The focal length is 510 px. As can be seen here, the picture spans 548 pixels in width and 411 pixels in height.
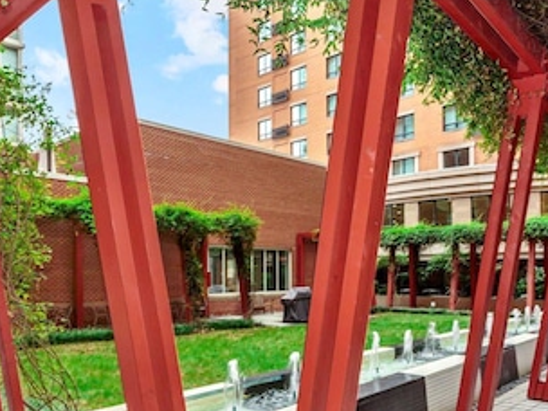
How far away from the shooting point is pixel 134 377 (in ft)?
7.46

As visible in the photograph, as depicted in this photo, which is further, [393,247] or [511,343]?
[393,247]

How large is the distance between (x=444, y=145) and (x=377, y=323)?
13.8 metres

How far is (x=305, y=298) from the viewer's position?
15000 millimetres

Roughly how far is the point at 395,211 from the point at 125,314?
2237 cm

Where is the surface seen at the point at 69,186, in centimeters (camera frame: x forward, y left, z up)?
(1330, 549, 46)

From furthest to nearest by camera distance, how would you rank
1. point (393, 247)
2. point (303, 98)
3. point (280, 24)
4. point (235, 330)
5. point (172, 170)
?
point (303, 98) > point (393, 247) > point (172, 170) > point (235, 330) > point (280, 24)

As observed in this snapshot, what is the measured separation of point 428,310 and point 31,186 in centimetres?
1530

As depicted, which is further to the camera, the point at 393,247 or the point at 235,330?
the point at 393,247

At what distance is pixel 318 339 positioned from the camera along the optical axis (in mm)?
2316

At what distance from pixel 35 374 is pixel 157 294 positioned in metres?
2.93

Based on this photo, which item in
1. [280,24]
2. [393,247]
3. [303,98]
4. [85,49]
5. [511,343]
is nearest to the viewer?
[85,49]

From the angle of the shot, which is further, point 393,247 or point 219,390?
point 393,247

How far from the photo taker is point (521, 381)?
6.88m

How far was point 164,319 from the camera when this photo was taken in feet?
7.82

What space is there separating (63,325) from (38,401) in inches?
302

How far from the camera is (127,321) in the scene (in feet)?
7.39

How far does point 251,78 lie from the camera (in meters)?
34.3

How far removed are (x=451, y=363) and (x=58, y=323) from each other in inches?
365

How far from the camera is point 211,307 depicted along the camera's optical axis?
622 inches

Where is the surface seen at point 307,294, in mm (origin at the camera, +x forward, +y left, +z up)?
(15053, -946, -2723)

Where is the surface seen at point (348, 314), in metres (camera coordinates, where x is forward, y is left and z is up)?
(2.24, -0.32, -0.49)

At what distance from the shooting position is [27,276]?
480 cm
